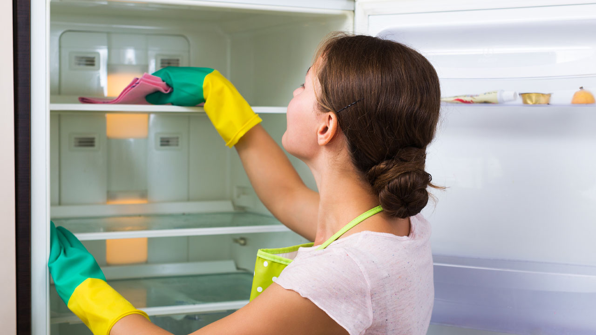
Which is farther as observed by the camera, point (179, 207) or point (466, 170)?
point (179, 207)

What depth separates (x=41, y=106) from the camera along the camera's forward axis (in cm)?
104

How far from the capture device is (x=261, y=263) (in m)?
0.98

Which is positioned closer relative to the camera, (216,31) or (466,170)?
(466,170)

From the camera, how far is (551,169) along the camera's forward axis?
1178 mm

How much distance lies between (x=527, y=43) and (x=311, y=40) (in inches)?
22.1

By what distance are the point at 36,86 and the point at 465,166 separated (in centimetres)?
102

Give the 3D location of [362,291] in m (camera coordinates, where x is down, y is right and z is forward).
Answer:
(0.19, 0.10, 0.73)

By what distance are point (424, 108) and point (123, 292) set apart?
1162 mm

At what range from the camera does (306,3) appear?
1.19 meters

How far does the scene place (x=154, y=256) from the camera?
5.87 feet

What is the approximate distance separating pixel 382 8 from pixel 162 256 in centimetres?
118

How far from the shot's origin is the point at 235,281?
1.70 metres

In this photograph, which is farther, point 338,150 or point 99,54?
point 99,54

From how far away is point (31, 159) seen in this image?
40.9 inches

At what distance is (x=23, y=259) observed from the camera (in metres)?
1.04

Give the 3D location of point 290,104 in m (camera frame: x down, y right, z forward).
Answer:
(-0.12, -0.01, 0.93)

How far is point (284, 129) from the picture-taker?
1563 millimetres

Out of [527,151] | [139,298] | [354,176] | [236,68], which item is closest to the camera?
[354,176]

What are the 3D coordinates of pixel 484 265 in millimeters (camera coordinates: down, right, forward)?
(248, 469, 1219)

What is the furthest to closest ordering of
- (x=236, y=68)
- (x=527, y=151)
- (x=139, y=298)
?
(x=236, y=68)
(x=139, y=298)
(x=527, y=151)

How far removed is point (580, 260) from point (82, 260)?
1170 millimetres

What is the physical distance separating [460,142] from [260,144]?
52 cm
